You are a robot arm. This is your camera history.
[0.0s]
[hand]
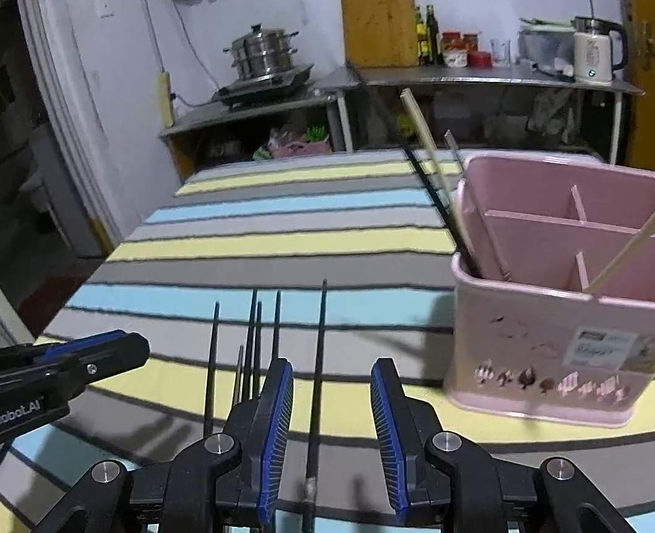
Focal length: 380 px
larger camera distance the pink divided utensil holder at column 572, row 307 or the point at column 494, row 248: The point at column 494, row 248
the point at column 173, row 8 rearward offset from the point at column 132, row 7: 218 mm
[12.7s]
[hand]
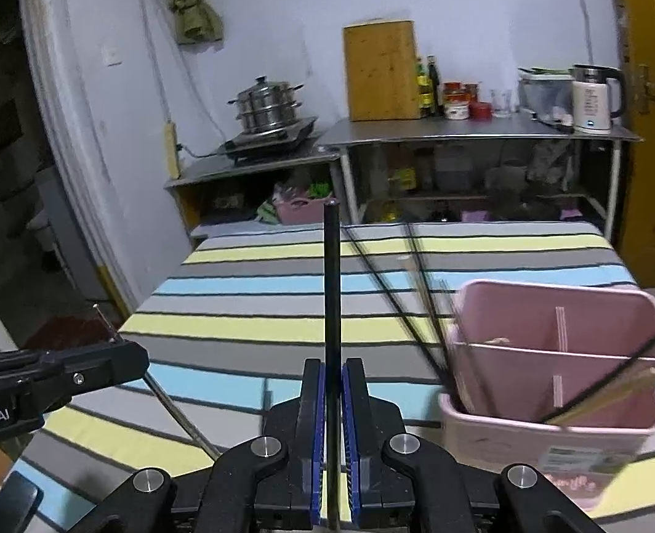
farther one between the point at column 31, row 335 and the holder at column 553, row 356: The point at column 31, row 335
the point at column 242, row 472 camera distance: 68 mm
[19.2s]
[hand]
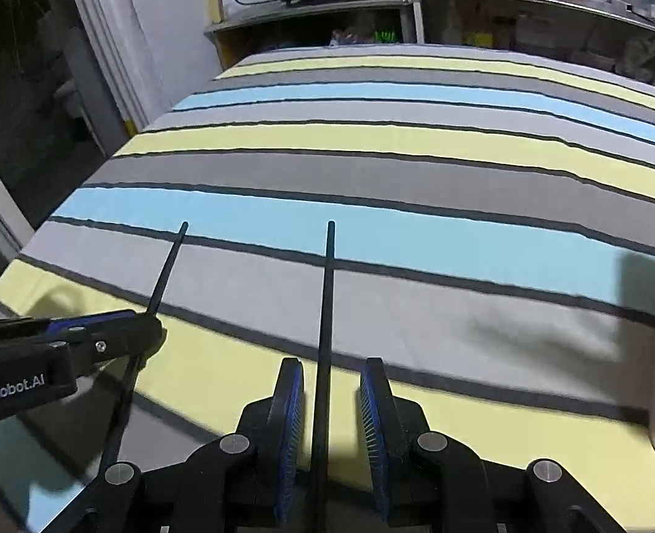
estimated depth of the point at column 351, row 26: 1052 mm
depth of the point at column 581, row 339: 132 mm
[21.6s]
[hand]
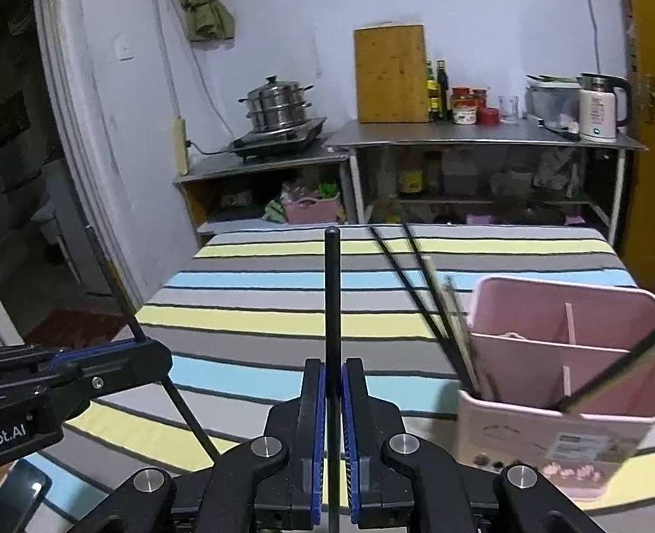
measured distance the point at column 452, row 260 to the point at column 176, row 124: 1281 mm
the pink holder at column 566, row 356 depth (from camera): 209 mm
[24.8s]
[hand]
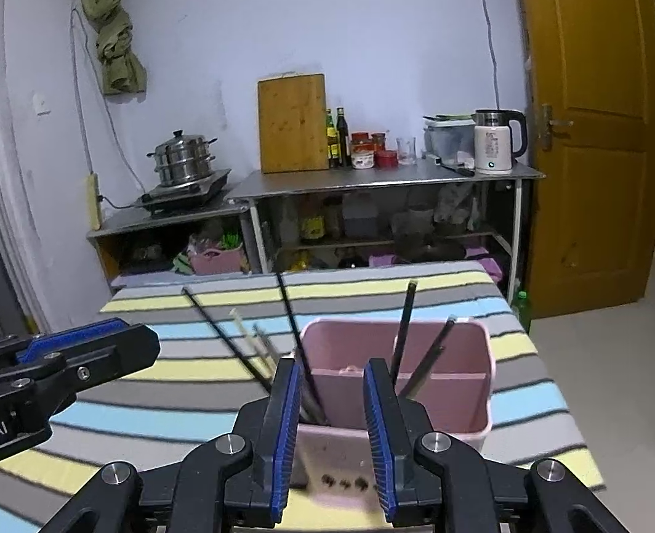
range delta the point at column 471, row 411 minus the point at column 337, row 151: -1351 mm
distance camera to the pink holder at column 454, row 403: 260 mm
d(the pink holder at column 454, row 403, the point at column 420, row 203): 1500 mm
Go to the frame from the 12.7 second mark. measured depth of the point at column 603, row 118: 935 mm
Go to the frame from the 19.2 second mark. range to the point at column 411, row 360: 145 mm
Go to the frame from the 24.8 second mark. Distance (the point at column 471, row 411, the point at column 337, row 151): 1484 mm
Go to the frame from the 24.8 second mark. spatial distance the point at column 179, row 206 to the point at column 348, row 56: 961 mm
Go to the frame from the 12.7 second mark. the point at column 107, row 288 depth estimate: 1453 mm
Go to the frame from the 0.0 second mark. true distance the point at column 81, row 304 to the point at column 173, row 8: 1535 mm
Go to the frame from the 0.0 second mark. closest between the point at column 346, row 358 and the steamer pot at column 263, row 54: The point at column 346, row 358
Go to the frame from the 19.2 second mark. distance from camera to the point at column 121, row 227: 255 mm
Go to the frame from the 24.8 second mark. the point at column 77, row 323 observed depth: 1285 mm
